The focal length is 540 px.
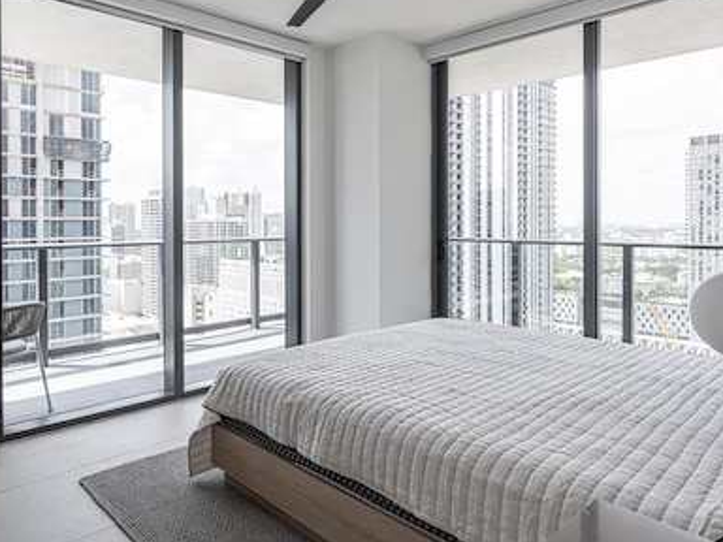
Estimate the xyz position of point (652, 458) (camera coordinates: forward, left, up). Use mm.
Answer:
(1592, -739, -479)

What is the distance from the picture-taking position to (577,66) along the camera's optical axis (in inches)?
159

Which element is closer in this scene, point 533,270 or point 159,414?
point 159,414

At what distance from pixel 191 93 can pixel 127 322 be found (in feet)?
6.74

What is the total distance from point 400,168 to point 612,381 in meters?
2.55

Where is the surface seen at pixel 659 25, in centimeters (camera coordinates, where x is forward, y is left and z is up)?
(373, -191, 162)

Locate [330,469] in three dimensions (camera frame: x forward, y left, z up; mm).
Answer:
(1919, 123, -678)

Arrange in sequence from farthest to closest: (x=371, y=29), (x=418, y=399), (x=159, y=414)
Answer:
(x=371, y=29) → (x=159, y=414) → (x=418, y=399)

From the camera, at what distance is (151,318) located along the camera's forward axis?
4578 mm

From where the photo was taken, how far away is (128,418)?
10.6 feet

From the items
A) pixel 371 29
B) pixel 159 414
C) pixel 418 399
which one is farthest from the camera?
pixel 371 29

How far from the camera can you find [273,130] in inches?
178

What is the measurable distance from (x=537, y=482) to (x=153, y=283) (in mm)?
3663

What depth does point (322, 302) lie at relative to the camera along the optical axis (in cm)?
458

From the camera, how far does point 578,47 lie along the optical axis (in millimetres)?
3975

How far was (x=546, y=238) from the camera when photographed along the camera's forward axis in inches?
171

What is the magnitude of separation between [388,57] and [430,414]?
10.6 ft

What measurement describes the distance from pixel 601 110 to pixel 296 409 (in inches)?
121

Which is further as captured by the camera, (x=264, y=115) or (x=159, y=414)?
(x=264, y=115)

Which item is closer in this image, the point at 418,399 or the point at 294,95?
the point at 418,399

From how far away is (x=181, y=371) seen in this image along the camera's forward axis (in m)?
3.66

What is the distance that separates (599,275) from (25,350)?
3.79 m

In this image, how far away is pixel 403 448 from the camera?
1.72 m
